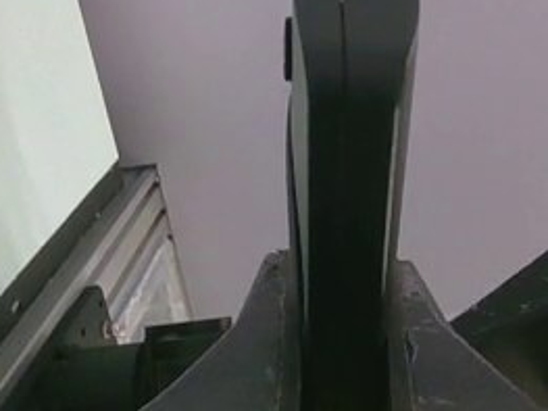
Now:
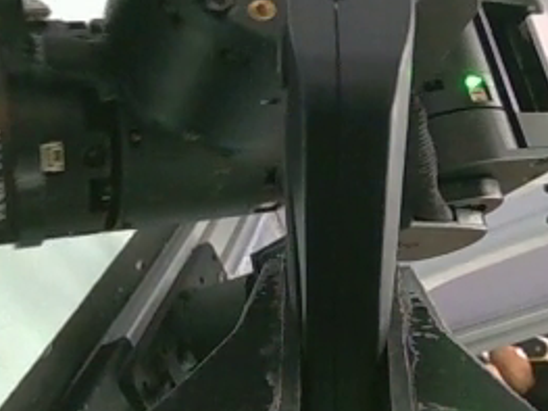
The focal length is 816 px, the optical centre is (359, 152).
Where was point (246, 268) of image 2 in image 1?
[132, 317]
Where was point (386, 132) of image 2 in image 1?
moved
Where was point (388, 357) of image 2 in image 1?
on the gripper
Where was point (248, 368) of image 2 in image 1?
on the gripper
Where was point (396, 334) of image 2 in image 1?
on the gripper
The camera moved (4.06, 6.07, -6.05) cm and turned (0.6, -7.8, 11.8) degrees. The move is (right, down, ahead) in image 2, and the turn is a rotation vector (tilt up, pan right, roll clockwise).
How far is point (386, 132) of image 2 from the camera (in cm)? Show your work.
Match in image 1: it moved, so can't triangulate
Estimated depth: about 8.4 cm
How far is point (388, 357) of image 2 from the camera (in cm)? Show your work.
Match in image 1: it moves with the camera, so can't triangulate
Estimated depth: about 9.8 cm
